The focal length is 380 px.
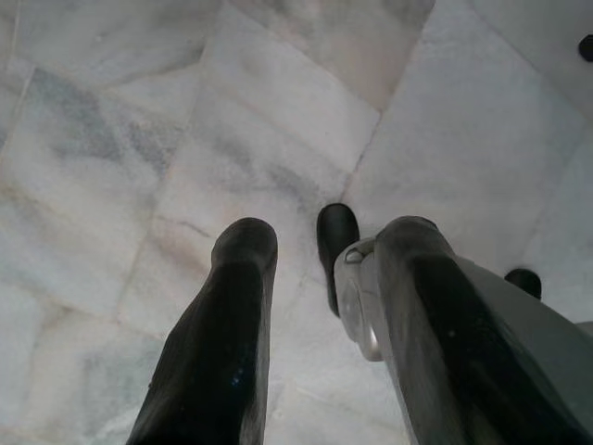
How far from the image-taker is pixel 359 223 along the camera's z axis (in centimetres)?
60.9

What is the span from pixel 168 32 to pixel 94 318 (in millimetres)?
479

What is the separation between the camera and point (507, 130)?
584 mm

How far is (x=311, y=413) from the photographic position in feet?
2.108

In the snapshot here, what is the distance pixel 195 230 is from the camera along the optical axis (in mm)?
617

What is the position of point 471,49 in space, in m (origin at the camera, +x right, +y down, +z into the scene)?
(0.265, -0.271, 0.570)

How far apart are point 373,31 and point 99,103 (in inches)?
17.33

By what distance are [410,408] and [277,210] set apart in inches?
21.30

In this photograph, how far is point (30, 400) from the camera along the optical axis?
0.626m

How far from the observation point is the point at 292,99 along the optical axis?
585mm

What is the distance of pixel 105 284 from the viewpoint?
2.030 feet

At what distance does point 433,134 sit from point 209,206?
37.6cm

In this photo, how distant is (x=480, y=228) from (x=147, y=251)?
1.803ft

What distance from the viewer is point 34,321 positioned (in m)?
0.622

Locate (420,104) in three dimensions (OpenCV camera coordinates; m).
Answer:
(0.189, -0.189, 0.582)

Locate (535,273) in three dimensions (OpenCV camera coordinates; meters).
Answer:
(0.391, 0.080, 0.615)

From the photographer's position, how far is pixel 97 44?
0.573 meters

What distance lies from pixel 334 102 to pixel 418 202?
0.208 meters

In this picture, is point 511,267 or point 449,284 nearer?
point 449,284
